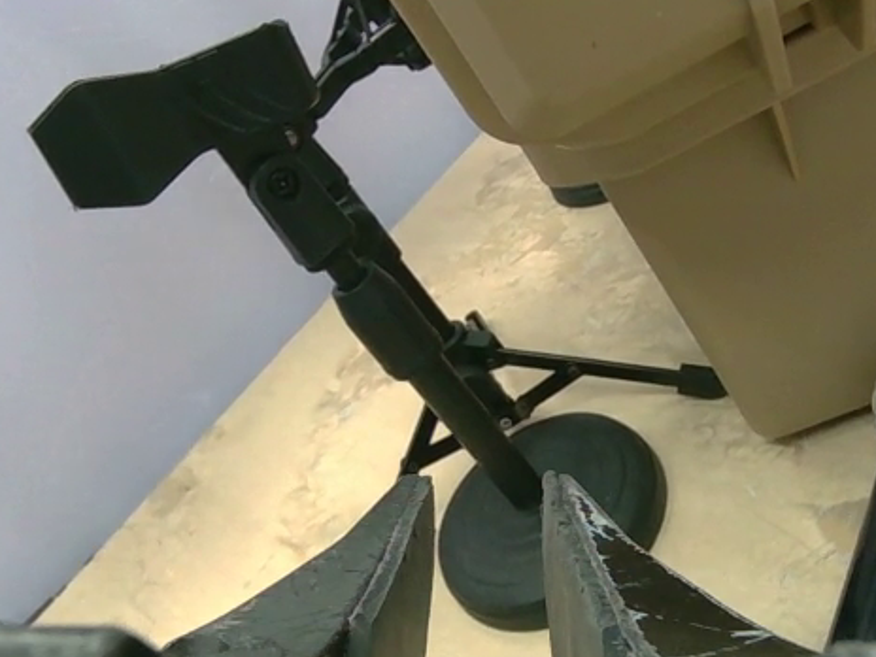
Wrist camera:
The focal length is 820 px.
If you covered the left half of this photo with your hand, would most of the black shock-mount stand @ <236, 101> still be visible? no
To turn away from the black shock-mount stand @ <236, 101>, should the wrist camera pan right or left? right
